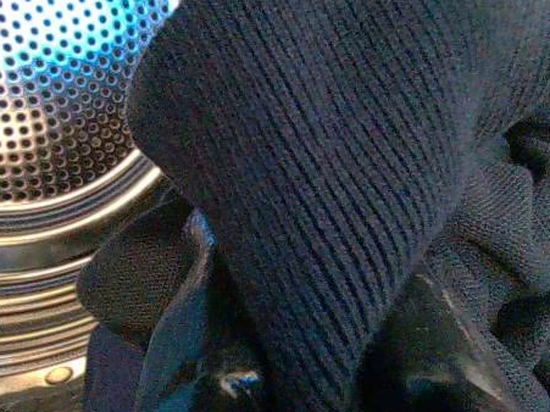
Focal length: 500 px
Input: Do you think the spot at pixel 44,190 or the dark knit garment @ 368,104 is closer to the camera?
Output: the dark knit garment @ 368,104
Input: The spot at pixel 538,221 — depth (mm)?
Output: 97 mm
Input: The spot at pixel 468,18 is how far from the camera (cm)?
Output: 6.0 cm
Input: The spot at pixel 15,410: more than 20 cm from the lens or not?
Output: yes
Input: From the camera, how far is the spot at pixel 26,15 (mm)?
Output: 415 mm
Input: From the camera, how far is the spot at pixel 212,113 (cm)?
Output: 6.1 cm
